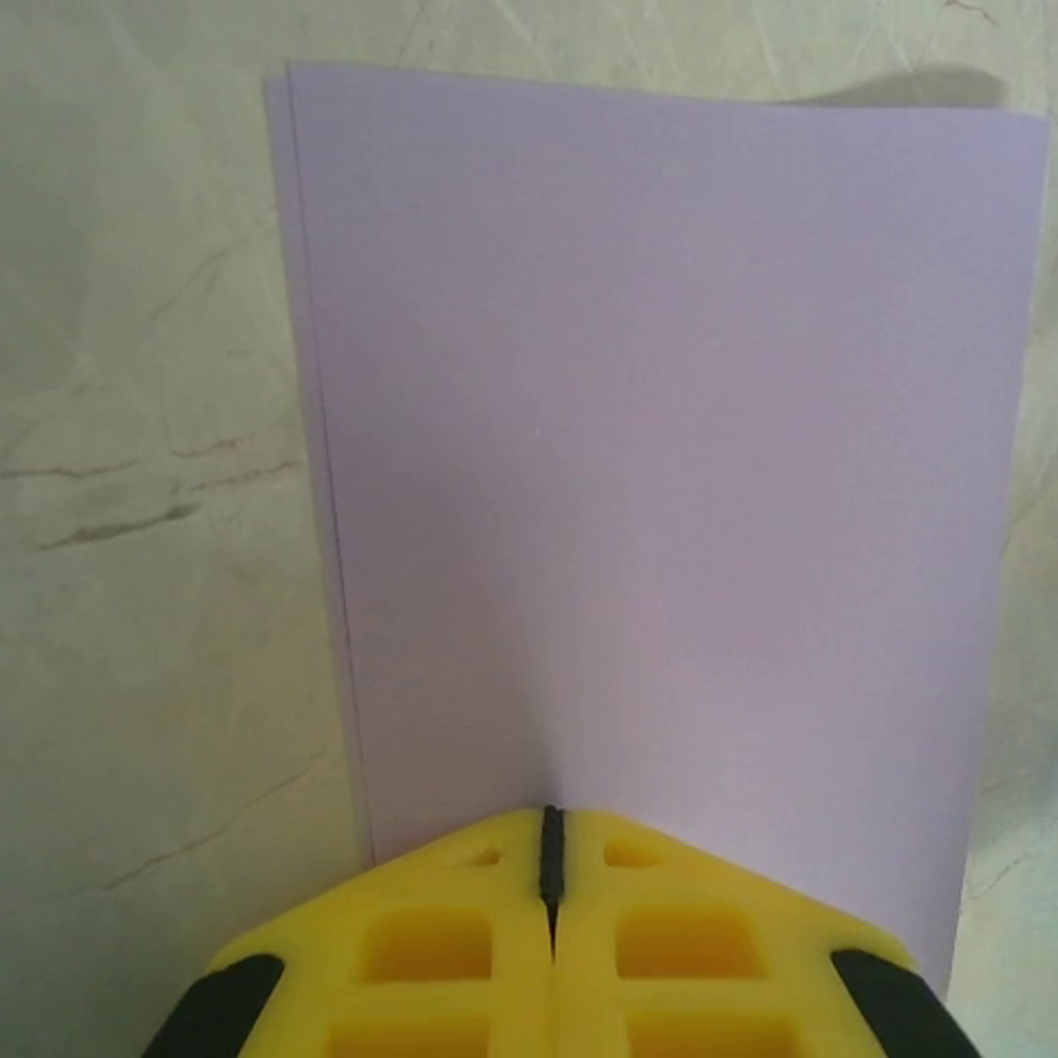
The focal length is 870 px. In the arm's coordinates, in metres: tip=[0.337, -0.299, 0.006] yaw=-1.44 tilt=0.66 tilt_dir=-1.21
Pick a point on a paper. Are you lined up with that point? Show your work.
Paper: at (666, 364)
Where the gripper would land if lowered vertically: (550, 859)
Offset right in the picture ≈ 0.006 m
Offset up in the picture ≈ 0.054 m
Picture right, in the arm's axes = (cos(yaw), sin(yaw)) = (cos(-1.44), sin(-1.44)) = (0.130, -0.991)
Picture up, in the arm's axes = (-sin(yaw), cos(yaw)) = (0.991, 0.130)
Move = offset right × picture right + offset up × picture up = 0.006 × (0.130, -0.991) + 0.054 × (0.991, 0.130) = (0.054, 0.001) m
New position = tip + move = (0.337, -0.299) + (0.054, 0.001) = (0.391, -0.298) m
Distance to move = √(0.054² + 0.001²) = 0.054 m
Lined up (within 0.02 m)? 0.054 ≥ 0.02, so no
